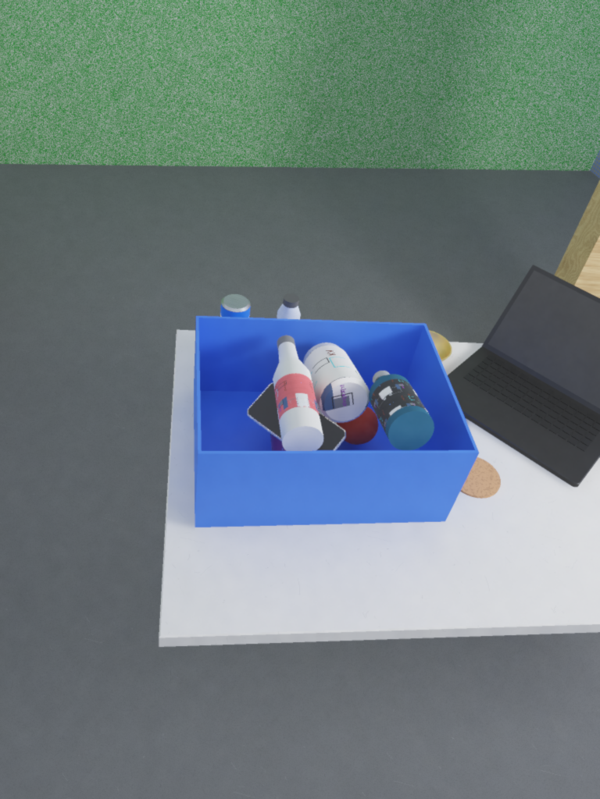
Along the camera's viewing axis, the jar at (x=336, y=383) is 1.009 m out.
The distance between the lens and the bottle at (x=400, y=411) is 0.933 m.
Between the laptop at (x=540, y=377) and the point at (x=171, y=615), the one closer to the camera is the point at (x=171, y=615).
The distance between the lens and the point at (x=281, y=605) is 0.913 m.
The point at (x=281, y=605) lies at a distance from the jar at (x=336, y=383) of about 0.337 m.
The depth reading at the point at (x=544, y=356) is 1.332 m.
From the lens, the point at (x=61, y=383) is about 2.188 m away.
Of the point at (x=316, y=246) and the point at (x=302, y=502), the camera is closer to the point at (x=302, y=502).
